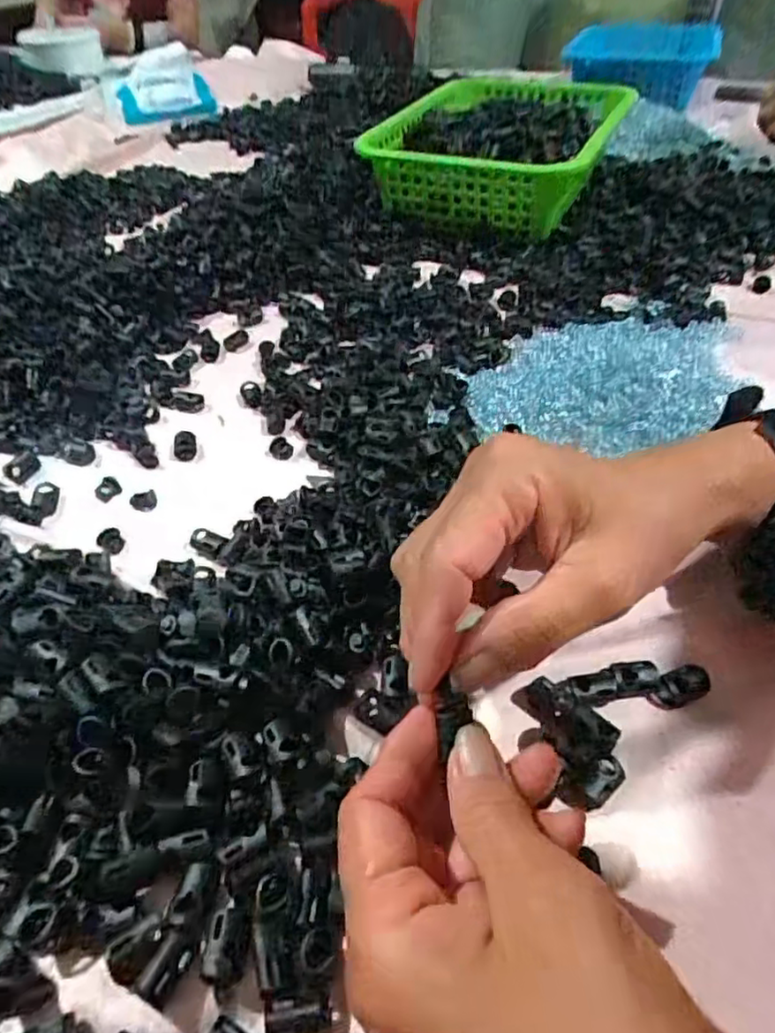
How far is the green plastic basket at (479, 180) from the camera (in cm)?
67.7
